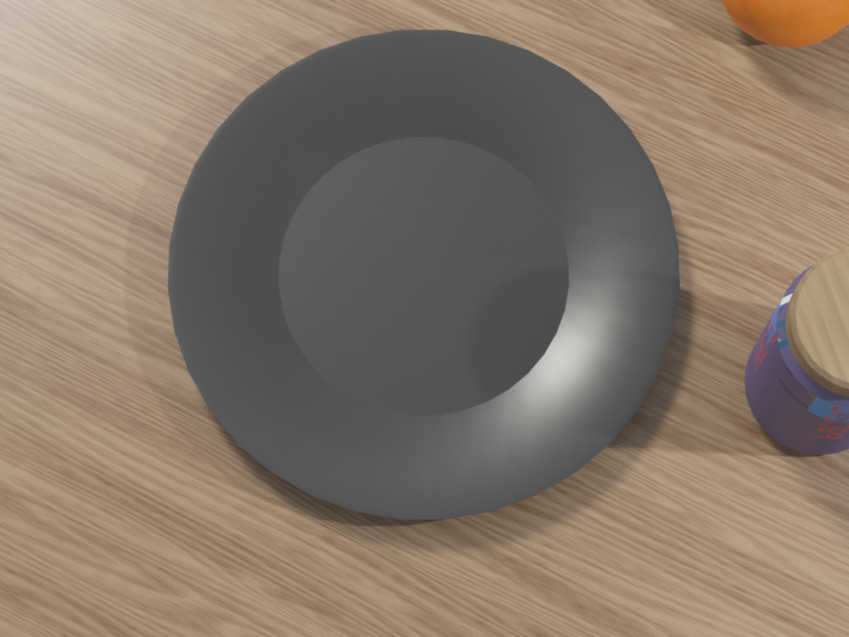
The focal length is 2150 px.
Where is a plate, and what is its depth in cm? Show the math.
Position in the image: (424, 274)
Edge pixels: (168, 274), (678, 274)
Size in the image = 678 - 168 = 510 px
Physical size ≈ 22.9 cm
Depth = focal length * physical size / size in the image = 2150 * 22.9 / 510 = 96.5 cm
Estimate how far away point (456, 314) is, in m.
0.970
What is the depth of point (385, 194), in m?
0.985
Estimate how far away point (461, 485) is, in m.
0.939
